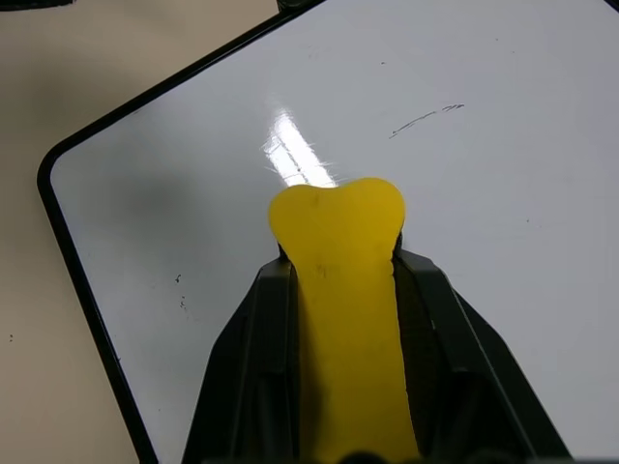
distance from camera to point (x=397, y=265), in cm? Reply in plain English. Point (x=397, y=265) has a depth from the camera of 9.0 cm.
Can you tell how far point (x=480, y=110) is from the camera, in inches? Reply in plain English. The z-distance from the camera to point (x=480, y=110) is 4.9 in.
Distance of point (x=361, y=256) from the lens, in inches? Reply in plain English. The camera sees point (x=361, y=256) at a depth of 3.7 in.
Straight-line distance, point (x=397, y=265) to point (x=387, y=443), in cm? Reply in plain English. The distance of point (x=397, y=265) from point (x=387, y=443) is about 3.8 cm.
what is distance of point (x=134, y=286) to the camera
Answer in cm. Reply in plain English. Point (x=134, y=286) has a depth from the camera of 11.7 cm.
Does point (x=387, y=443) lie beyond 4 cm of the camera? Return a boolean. true
